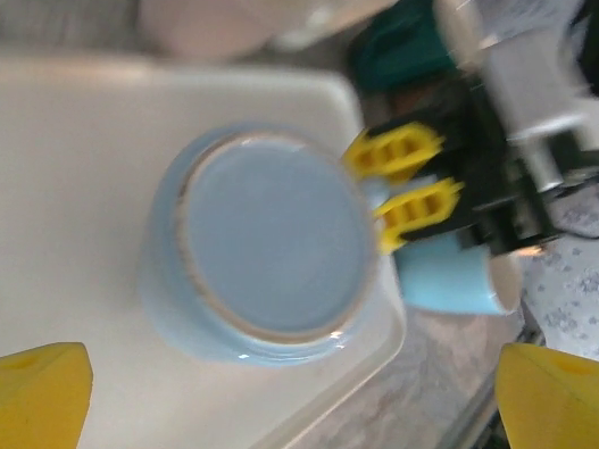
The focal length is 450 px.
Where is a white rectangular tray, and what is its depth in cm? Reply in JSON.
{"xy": [47, 150], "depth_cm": 23.5}
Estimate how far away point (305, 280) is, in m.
0.180
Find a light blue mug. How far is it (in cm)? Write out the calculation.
Location: (446, 277)
Edges: (398, 271), (521, 276)
Size in pixels = sqrt((521 - 398)**2 + (276 - 271)**2) = 123 px
True size ~ 11.7 cm
Distance = focal length * true size / size in pixels = 450 * 11.7 / 123 = 42.8 cm
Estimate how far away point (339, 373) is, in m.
0.372
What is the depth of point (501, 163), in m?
0.218
